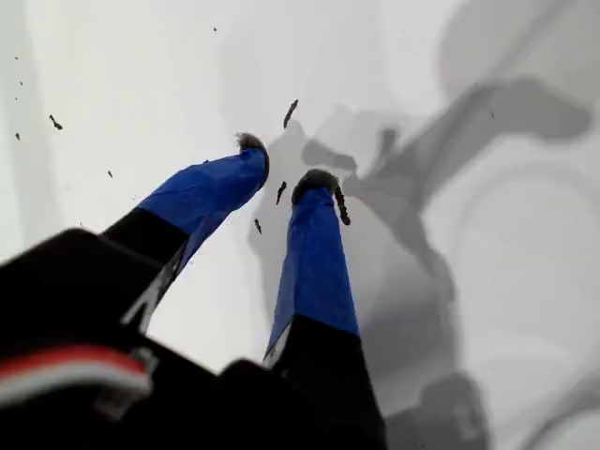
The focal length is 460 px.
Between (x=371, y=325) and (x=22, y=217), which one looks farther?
(x=22, y=217)

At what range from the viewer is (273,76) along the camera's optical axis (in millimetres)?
160

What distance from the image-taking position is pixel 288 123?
6.35 inches

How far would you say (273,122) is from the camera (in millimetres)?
164

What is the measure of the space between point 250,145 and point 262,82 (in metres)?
0.023

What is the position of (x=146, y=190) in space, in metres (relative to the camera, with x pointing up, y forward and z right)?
(0.015, 0.199, -0.065)

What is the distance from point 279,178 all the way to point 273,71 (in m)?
0.037

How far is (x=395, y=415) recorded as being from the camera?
0.172 m

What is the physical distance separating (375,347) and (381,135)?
7.6cm

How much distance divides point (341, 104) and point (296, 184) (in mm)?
32

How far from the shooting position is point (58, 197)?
0.227 meters

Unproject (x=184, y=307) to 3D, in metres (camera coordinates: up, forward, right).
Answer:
(-0.037, 0.207, -0.051)

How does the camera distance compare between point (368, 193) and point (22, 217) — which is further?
point (22, 217)

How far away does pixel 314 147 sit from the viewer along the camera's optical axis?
0.522 feet

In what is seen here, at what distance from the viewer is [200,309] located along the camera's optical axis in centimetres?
20.3

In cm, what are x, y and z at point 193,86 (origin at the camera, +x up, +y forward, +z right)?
(5.3, 17.6, -4.0)

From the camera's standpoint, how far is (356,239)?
0.161m

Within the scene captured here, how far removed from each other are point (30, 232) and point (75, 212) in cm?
3.9

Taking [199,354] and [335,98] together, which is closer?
[335,98]

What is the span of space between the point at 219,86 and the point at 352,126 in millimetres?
54

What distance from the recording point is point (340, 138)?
0.505ft
